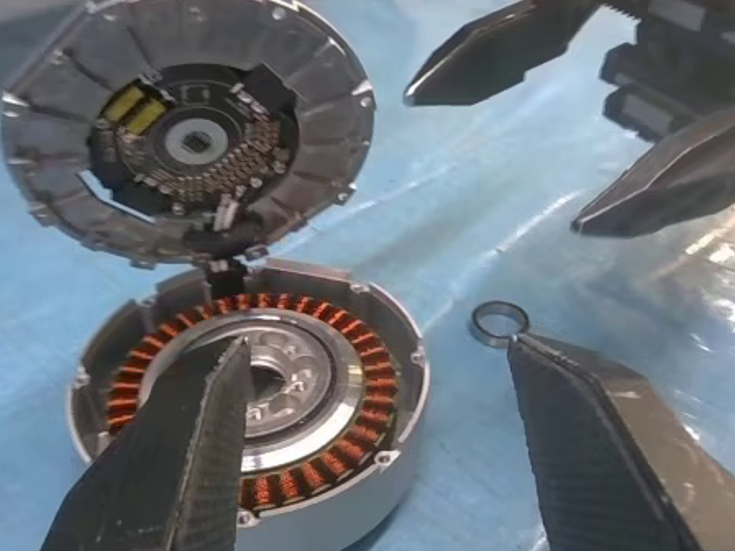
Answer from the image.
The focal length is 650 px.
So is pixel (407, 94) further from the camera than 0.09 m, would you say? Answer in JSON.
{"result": true}

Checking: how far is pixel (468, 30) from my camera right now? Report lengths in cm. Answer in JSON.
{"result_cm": 21.8}

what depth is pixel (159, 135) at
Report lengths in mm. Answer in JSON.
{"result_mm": 156}

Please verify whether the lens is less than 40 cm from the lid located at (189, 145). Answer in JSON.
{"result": true}

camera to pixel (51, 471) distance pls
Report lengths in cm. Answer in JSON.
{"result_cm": 17.8}

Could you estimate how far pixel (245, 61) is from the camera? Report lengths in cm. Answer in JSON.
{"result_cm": 14.3}

